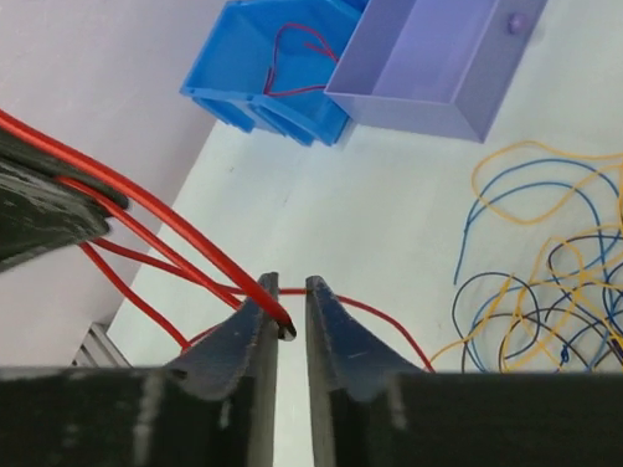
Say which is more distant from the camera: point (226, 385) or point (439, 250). Point (439, 250)
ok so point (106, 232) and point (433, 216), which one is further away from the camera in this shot Point (433, 216)
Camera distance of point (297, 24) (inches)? 25.0 in
